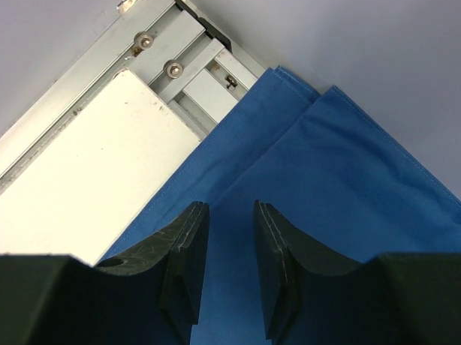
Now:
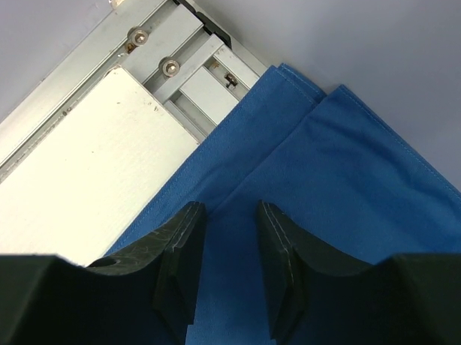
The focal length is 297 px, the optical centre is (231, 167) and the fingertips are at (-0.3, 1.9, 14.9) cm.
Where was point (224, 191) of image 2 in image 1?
[224, 184]
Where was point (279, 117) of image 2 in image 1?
[276, 116]
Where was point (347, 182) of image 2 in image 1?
[340, 176]
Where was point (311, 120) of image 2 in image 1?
[305, 119]
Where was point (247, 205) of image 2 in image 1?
[244, 198]
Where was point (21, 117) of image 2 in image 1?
[34, 116]
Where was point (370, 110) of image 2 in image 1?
[360, 109]
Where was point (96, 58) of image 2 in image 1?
[105, 61]
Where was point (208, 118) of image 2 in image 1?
[209, 117]
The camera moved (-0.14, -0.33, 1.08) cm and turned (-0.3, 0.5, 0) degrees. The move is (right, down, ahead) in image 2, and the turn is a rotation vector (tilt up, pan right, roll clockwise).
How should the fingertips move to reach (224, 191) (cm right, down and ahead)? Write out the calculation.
Same point in image 1: (224, 184)
Lens distortion: small
Without the rotation = (224, 184) rotated by (0.3, -0.5, 0) degrees = (221, 182)
Parallax in y = 182 − 191 = -9 px, too small to triangulate
Depth ≈ 15.3 cm
Right of the camera = (x − centre x) × depth / focal length = (224 − 231) × 15.3 / 297 = -0.4 cm
Down from the camera = (y − centre y) × depth / focal length = (191 − 167) × 15.3 / 297 = 1.2 cm
Offset = (right, down, depth) − fingertips = (-0.4, 1.2, 15.3) − (-0.3, 1.9, 14.9) = (-0.1, -0.7, 0.4) cm
Would closing now pinch that exact spot? maybe
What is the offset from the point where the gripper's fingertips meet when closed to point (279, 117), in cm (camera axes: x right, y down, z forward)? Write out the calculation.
Same point in image 1: (276, 116)
Lens distortion: small
Without the rotation = (276, 116) rotated by (0.3, -0.5, 0) degrees = (273, 114)
Parallax in x = 273 − 279 = -6 px, too small to triangulate
Depth ≈ 16.1 cm
Right of the camera = (x − centre x) × depth / focal length = (279 − 231) × 16.1 / 297 = 2.6 cm
Down from the camera = (y − centre y) × depth / focal length = (117 − 167) × 16.1 / 297 = -2.7 cm
Offset = (right, down, depth) − fingertips = (2.6, -2.7, 16.1) − (-0.3, 1.9, 14.9) = (2.9, -4.6, 1.2) cm
Would closing now pinch that exact spot? no
